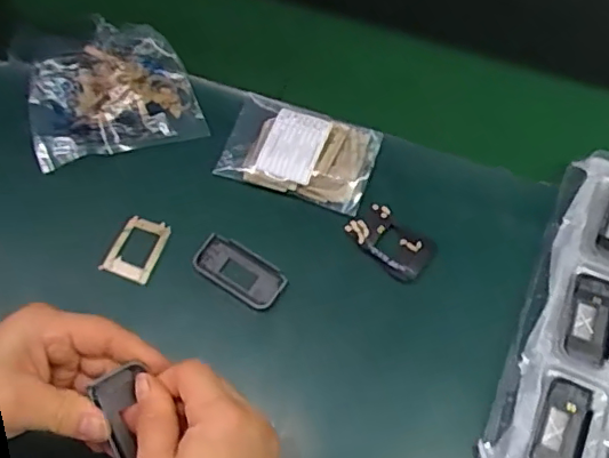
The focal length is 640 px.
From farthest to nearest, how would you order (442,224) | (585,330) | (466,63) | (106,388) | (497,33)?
1. (497,33)
2. (466,63)
3. (442,224)
4. (585,330)
5. (106,388)

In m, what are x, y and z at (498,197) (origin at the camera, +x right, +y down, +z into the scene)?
(0.175, -0.029, 0.576)

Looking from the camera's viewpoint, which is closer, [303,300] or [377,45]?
[303,300]

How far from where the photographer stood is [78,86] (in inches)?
23.87

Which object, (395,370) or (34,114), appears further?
(34,114)

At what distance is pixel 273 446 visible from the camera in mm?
358

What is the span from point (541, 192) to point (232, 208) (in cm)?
28.0

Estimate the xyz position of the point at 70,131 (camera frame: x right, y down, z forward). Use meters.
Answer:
(-0.220, -0.091, 0.596)

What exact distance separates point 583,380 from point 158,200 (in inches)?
15.61

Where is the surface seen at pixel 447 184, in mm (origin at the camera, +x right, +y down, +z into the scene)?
(130, -40, 580)

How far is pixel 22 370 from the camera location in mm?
356

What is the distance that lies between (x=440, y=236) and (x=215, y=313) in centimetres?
22.6

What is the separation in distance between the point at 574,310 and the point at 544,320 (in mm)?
30

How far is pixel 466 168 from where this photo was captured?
1.939 feet

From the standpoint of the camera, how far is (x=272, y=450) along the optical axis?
0.36 m

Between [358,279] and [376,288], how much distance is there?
0.059 ft

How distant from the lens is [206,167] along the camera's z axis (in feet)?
1.92

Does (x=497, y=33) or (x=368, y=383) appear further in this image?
(x=497, y=33)

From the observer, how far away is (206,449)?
33.2 centimetres

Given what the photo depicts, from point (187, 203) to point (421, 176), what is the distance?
8.58 inches

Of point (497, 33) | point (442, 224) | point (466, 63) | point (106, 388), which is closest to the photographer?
point (106, 388)

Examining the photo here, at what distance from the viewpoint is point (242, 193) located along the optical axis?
0.58m

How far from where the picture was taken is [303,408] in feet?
1.86
